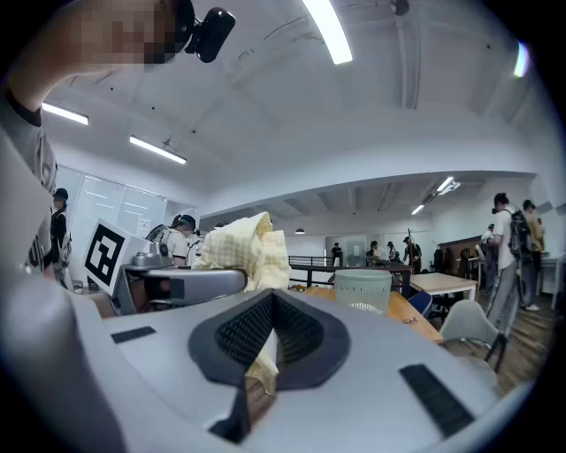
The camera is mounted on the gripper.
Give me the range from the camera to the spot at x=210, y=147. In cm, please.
Roughly 272.4cm
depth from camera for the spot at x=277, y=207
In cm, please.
Roughly 619.3cm
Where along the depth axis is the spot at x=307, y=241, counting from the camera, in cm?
Roughly 692.8cm
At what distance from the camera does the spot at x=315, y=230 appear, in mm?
Roughly 6774mm
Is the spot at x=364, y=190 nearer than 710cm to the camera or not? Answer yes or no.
Yes
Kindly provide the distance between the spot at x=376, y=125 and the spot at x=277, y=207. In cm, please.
Roughly 500.2cm
